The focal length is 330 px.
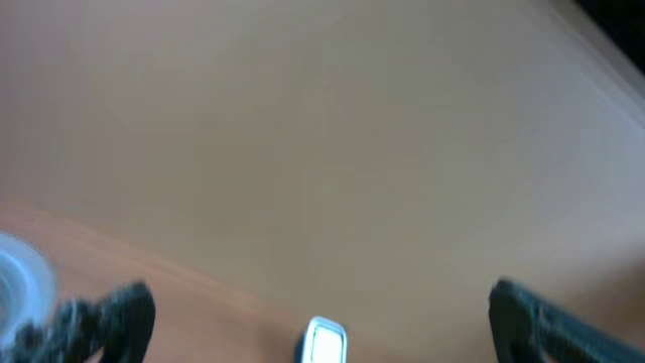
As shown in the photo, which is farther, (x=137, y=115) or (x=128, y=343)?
(x=137, y=115)

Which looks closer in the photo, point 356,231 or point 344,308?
point 356,231

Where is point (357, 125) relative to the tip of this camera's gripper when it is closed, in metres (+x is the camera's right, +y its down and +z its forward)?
(0.058, -0.131, 0.468)

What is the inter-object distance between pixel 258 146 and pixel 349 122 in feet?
0.534

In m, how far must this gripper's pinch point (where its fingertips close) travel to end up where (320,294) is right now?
0.679

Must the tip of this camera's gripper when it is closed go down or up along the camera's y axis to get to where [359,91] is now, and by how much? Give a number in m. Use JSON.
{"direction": "up", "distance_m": 0.183}

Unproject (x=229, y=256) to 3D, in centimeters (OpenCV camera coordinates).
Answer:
(-19.6, 15.4, 67.6)

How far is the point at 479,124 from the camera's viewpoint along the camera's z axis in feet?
1.870

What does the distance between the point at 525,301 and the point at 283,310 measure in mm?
735

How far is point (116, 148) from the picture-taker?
562mm

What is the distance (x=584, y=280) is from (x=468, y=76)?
595mm

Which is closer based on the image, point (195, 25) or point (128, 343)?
point (128, 343)

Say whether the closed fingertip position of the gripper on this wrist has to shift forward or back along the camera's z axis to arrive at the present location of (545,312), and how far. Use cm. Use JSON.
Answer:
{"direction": "back", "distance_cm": 2.0}

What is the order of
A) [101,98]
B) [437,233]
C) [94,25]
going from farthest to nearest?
[437,233] > [101,98] > [94,25]

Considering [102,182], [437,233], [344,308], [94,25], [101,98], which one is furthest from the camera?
[344,308]

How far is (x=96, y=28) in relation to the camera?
0.483 meters

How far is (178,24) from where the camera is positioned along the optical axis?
1.590 feet

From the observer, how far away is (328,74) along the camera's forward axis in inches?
20.62

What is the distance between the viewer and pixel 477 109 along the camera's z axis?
55.8 cm

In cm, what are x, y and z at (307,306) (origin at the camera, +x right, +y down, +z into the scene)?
(-3.7, 28.5, 75.2)

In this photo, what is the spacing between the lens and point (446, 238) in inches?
26.82

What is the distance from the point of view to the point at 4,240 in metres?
0.552

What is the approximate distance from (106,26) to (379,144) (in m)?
0.464

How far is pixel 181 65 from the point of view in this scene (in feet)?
1.670

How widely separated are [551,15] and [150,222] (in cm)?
77.0

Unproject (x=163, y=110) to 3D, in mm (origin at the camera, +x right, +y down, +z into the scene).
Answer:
(-265, -118, 537)

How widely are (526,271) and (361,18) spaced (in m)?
0.654
